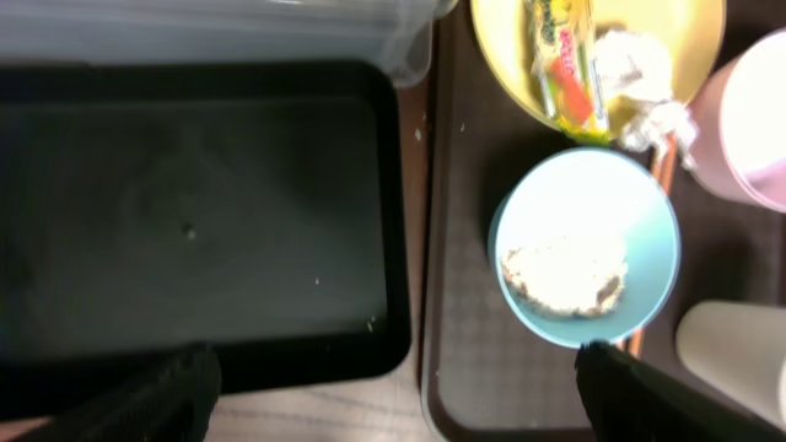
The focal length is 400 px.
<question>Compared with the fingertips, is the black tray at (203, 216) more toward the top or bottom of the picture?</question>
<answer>Top</answer>
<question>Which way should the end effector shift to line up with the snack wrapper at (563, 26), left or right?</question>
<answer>Right</answer>
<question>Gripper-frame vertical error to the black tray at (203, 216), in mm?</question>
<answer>Down: 37 mm</answer>
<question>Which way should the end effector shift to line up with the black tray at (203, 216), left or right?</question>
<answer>Left</answer>
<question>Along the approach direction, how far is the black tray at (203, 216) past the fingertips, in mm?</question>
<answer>159 mm</answer>
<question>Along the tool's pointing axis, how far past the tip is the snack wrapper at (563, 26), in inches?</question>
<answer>8.9 in</answer>
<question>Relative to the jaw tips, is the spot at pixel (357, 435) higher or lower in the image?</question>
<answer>Lower</answer>
